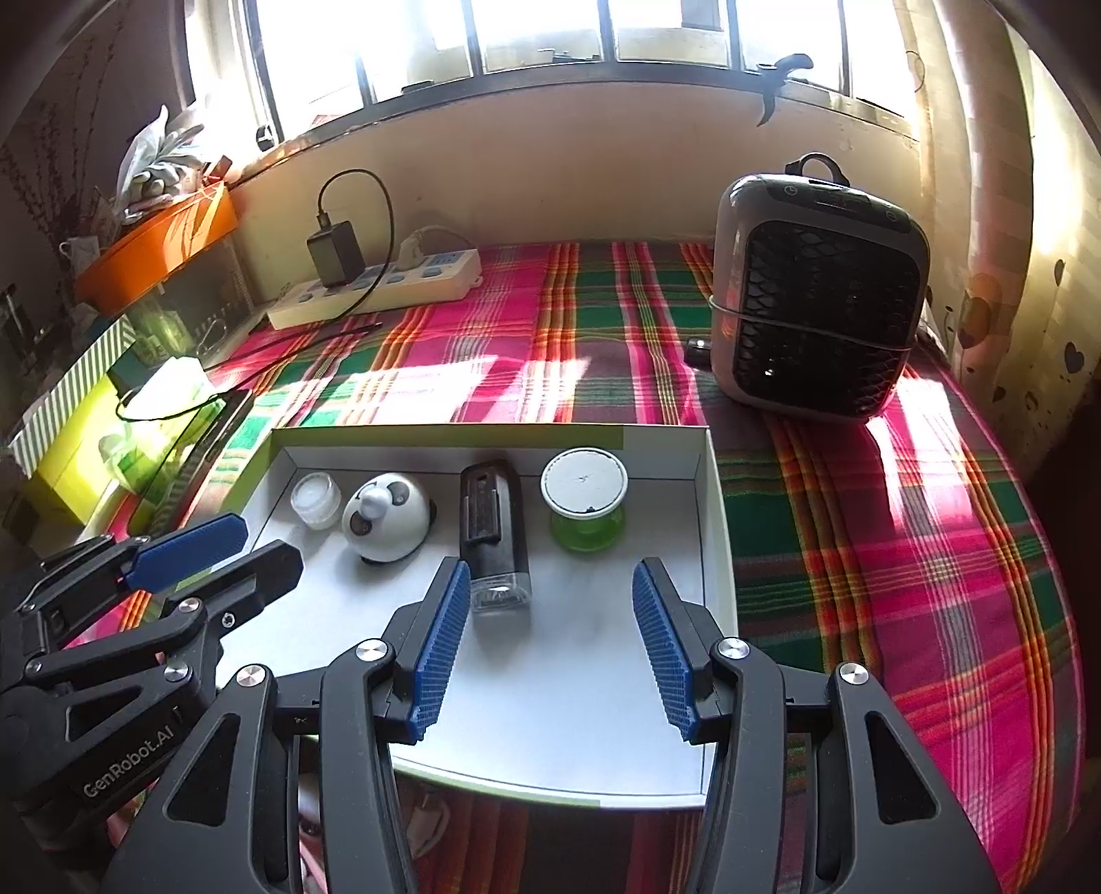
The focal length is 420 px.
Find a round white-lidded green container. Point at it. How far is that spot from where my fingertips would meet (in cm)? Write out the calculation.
Where the fingertips would meet: pixel (550, 578), depth ≈ 12.9 cm
Round white-lidded green container: pixel (583, 485), depth ≈ 16.4 cm
Ahead = object depth - fingertip depth = 16.4 - 12.9 = 3.5 cm
Right of the fingertips ≈ 1.3 cm
Down from the fingertips ≈ -2.7 cm
Straight-line distance = √(ahead² + right² + down²) = √(3.5² + 1.3² + (-2.7)²) = 4.6 cm
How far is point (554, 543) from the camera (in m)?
0.18
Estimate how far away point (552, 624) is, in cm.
16.0
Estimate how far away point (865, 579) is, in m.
0.15
